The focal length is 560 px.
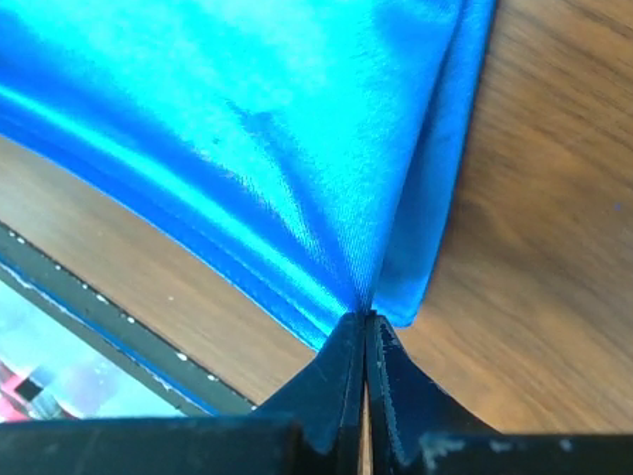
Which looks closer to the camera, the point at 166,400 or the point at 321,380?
the point at 321,380

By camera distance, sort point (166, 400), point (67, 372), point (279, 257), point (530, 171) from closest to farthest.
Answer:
point (530, 171), point (279, 257), point (166, 400), point (67, 372)

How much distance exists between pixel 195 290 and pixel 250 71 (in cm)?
15.5

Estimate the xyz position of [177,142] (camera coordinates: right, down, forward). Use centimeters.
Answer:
(-4.5, -3.1, 18.9)

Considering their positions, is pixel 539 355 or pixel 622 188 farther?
pixel 539 355

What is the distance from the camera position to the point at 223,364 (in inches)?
13.22

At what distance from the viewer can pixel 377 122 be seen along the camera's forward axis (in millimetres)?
135

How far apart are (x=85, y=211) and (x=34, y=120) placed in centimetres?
7.3

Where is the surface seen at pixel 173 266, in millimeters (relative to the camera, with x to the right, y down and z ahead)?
(-69, 14, 276)

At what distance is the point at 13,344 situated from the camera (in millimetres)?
693

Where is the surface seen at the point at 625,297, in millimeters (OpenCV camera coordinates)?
(76, 15, 130)

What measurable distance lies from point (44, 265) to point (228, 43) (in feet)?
0.993

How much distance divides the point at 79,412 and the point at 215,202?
0.697 m

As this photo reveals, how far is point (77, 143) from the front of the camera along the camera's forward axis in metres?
0.222

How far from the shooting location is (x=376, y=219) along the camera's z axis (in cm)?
15.3

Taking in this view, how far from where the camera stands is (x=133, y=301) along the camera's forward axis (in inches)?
13.73

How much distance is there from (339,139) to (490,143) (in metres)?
0.040

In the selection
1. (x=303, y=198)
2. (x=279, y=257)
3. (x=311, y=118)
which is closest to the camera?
(x=311, y=118)

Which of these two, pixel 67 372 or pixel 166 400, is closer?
pixel 166 400

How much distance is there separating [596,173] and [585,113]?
0.014m

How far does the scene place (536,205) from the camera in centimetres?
12.7

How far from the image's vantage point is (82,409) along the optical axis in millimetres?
760

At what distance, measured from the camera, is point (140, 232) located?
10.61 inches
